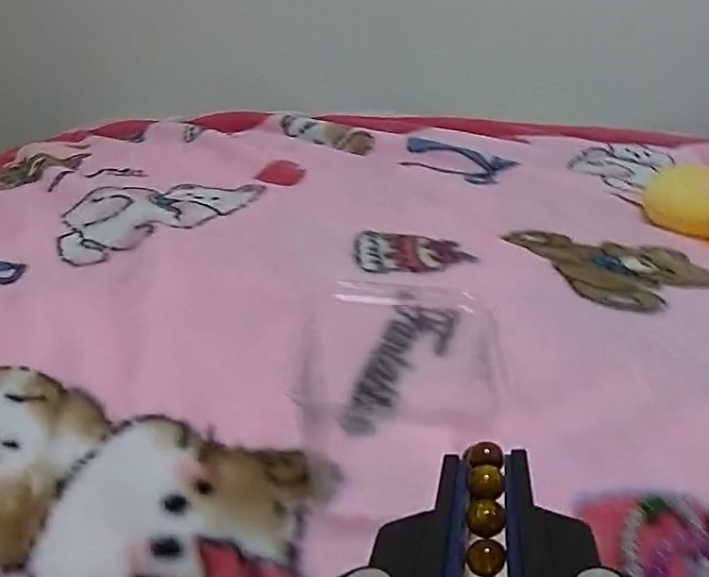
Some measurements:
- How far is the spot at (362,213) from me, looking through this camera?
A. 63.4 cm
B. 102.8 cm
- A.
- How far from the camera would you say the spot at (211,573) is?
A. 32.8 cm
B. 22.3 cm
C. 48.3 cm
D. 71.1 cm
- B.
- camera to the spot at (421,360) distance pls
A. 77.4 cm
B. 37.7 cm
- B.
- Kindly provide the distance between the spot at (362,213) and the spot at (120,136).
A. 74.8 cm
B. 39.7 cm
- A.
- I'd like the distance from the camera to the spot at (109,385).
A. 18.8 cm
B. 33.8 cm
- B.
- Which is the closer of the two, the spot at (120,136) or the spot at (37,112)?
A. the spot at (120,136)
B. the spot at (37,112)
- A.
